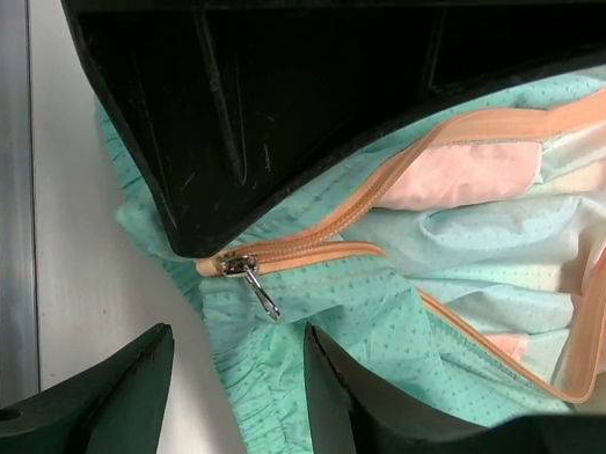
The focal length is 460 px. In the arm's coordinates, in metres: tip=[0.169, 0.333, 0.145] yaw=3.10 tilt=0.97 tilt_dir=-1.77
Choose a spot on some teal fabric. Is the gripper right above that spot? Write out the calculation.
Teal fabric: at (360, 300)
Going straight down, the gripper lands at: (224, 331)
Error right in the image ≈ 0.050 m
Error up in the image ≈ 0.012 m
Image right, in the arm's axes = (cos(yaw), sin(yaw)) = (cos(3.10), sin(3.10)) = (-0.999, 0.042)
Image up, in the arm's axes = (-sin(yaw), cos(yaw)) = (-0.042, -0.999)
Move = error right × image right + error up × image up = 0.050 × (-0.999, 0.042) + 0.012 × (-0.042, -0.999) = (-0.050, -0.010) m
New position = tip + move = (0.169, 0.333) + (-0.050, -0.010) = (0.119, 0.323) m
Distance to move = √((-0.050)² + (-0.010)²) = 0.051 m
Lined up (within 0.02 m)? 0.051 ≥ 0.02, so no
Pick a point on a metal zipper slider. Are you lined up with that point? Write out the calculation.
Metal zipper slider: at (239, 266)
Going straight down, the gripper lands at: (224, 331)
Error right in the image ≈ 0.000 m
Error up in the image ≈ 0.022 m
Image right, in the arm's axes = (cos(yaw), sin(yaw)) = (cos(3.10), sin(3.10)) = (-0.999, 0.042)
Image up, in the arm's axes = (-sin(yaw), cos(yaw)) = (-0.042, -0.999)
Move = error right × image right + error up × image up = 0.000 × (-0.999, 0.042) + 0.022 × (-0.042, -0.999) = (-0.001, -0.022) m
New position = tip + move = (0.169, 0.333) + (-0.001, -0.022) = (0.168, 0.311) m
Distance to move = √((-0.001)² + (-0.022)²) = 0.022 m
Lined up (within 0.02 m)? 0.022 ≥ 0.02, so no
